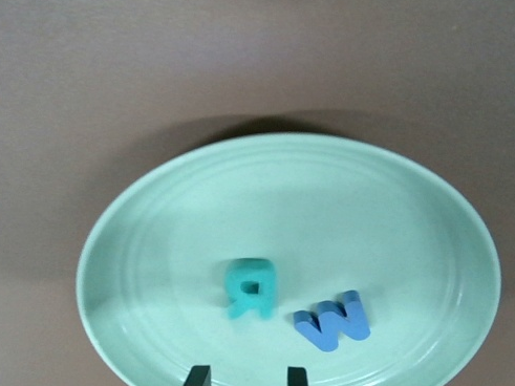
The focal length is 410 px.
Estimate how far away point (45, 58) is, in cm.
14.8
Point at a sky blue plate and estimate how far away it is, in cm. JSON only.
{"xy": [344, 213], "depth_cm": 18.6}
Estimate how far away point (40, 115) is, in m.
0.16
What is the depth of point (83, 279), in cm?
17.9
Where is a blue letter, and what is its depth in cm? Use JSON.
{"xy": [348, 320], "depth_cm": 21.7}
